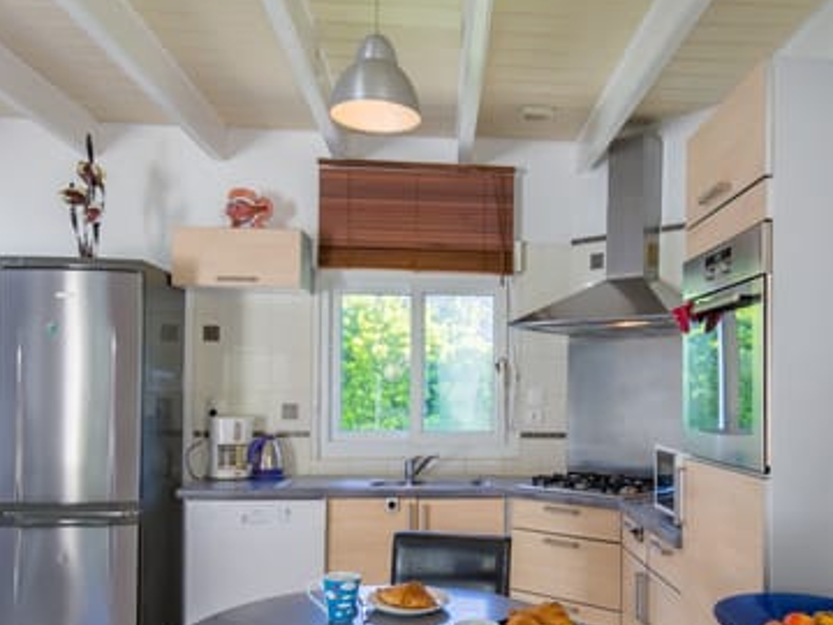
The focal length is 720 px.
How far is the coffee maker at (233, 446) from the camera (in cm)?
376.4
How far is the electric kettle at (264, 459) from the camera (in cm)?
381.1
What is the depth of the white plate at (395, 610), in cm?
167.4
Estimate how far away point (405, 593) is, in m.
1.656
